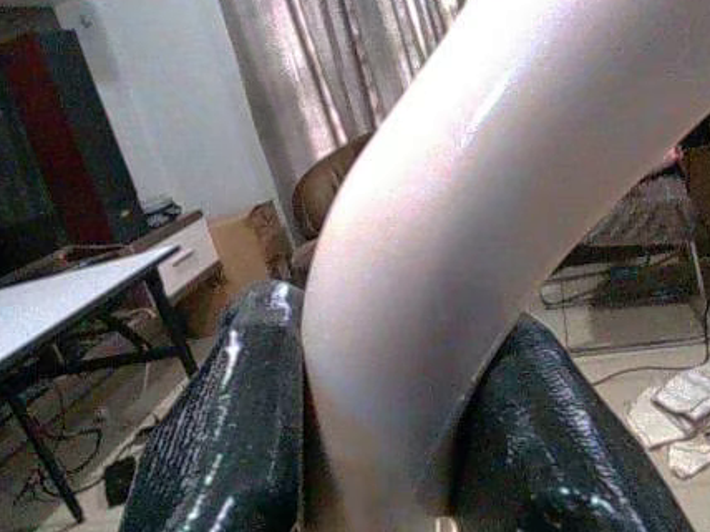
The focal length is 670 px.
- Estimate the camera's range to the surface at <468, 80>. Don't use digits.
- six centimetres
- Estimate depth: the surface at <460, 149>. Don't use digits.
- six centimetres
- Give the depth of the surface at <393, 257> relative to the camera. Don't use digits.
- seven centimetres
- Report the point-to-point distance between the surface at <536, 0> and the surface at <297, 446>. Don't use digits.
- five centimetres
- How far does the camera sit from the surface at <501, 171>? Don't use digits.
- six centimetres
